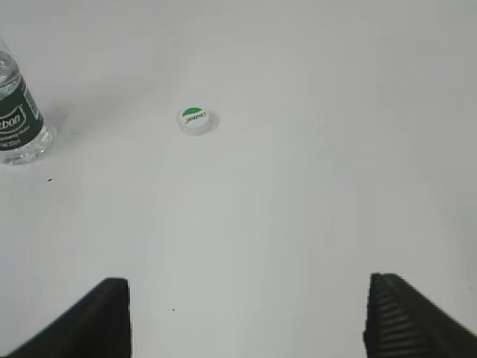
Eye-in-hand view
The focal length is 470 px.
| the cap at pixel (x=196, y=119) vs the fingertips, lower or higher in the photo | Higher. |
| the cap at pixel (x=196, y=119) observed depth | 48.0cm. |
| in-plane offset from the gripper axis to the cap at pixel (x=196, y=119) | 4.8cm to the left; 3.9cm down. |
